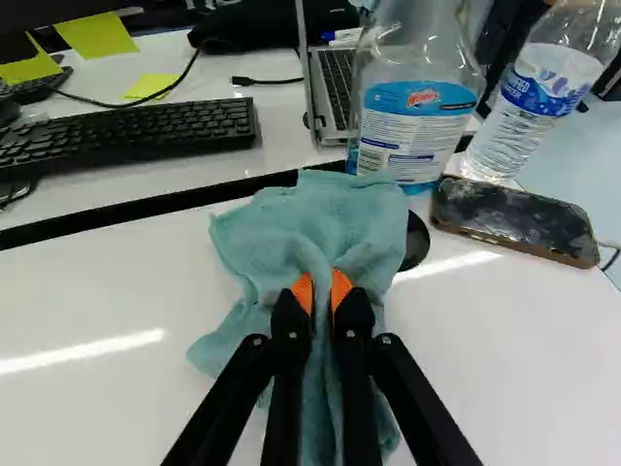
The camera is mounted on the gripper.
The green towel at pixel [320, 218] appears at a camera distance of 0.175 metres.
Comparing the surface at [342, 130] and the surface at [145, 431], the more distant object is the surface at [342, 130].
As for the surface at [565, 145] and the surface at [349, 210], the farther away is the surface at [565, 145].
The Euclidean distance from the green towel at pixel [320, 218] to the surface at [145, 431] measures 0.196 metres.
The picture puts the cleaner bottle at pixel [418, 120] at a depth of 0.199 metres.
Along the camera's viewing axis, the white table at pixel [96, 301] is 0.210 metres out.
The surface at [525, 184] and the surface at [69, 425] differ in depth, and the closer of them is the surface at [69, 425].
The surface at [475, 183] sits 0.271 metres from the camera.
